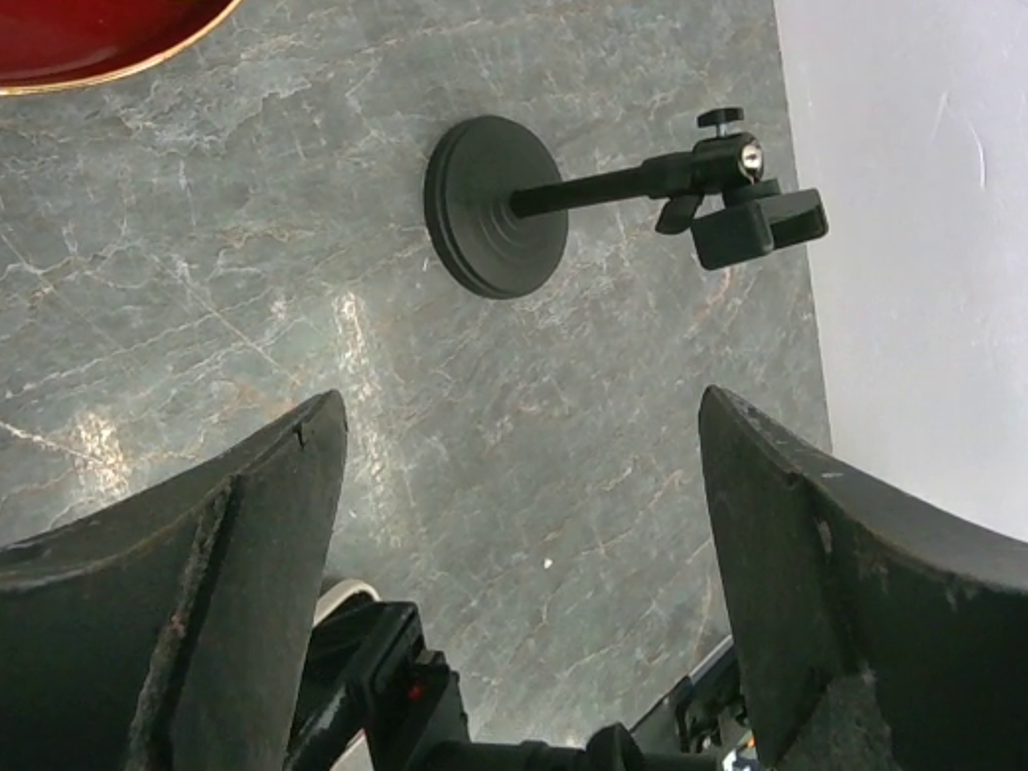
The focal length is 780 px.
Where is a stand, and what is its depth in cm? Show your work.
Location: (500, 200)
Opposite edges: (427, 217), (763, 169)
Apparent span = √((763 - 427)² + (217 - 169)²) = 339 px
Actual span ≈ 18.4 cm
Depth = focal length × actual span / apparent span = 780 × 18.4 / 339 = 42.3 cm
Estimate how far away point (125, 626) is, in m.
0.067
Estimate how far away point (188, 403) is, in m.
0.338
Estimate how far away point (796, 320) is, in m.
0.794
